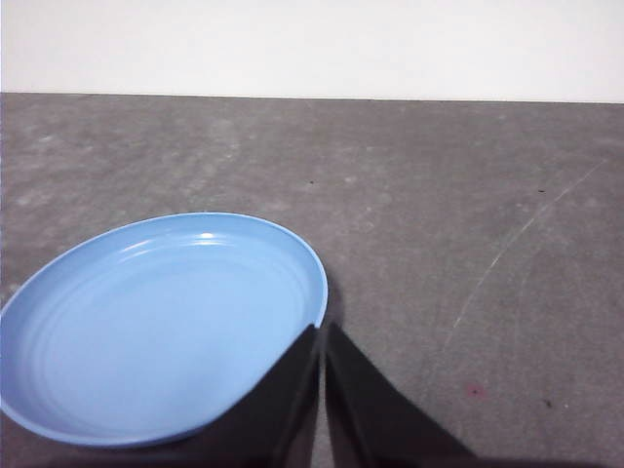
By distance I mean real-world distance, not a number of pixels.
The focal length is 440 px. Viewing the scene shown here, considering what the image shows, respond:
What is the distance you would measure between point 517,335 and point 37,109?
2.425 ft

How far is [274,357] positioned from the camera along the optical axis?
0.261 m

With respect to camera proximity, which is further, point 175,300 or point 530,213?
point 530,213

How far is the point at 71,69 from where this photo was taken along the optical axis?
2.371 feet

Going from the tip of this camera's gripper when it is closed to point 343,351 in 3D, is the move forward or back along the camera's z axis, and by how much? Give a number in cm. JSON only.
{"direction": "back", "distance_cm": 2.1}

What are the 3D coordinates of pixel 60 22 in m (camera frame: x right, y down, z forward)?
(-0.402, -0.326, 0.683)

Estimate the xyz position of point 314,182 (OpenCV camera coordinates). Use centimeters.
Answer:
(-0.6, -5.3, 46.2)

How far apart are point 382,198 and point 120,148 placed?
0.337m

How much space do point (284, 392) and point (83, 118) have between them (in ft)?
2.238

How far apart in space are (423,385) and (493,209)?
0.220m

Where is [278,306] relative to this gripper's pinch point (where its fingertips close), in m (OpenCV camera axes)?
(-0.029, 0.021, 0.176)

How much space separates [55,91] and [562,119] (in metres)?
0.794

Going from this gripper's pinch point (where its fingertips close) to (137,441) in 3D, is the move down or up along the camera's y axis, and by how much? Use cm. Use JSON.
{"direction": "down", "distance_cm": 6.2}

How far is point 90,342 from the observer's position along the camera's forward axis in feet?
0.917

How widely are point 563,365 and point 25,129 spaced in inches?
27.22

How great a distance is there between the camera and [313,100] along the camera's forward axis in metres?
0.692

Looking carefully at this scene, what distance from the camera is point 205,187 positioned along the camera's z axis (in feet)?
1.501

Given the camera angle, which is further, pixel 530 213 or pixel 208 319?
pixel 530 213

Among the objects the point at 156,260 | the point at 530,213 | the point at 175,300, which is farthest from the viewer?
the point at 530,213

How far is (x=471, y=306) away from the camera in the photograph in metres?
0.302

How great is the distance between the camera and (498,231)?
377 millimetres

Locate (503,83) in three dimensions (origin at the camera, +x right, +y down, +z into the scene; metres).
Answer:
(0.272, -0.222, 0.655)

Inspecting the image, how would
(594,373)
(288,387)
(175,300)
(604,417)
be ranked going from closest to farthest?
(288,387) → (604,417) → (594,373) → (175,300)

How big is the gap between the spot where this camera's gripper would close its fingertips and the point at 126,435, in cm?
16.0

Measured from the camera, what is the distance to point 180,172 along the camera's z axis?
490 mm

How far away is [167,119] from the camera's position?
636mm
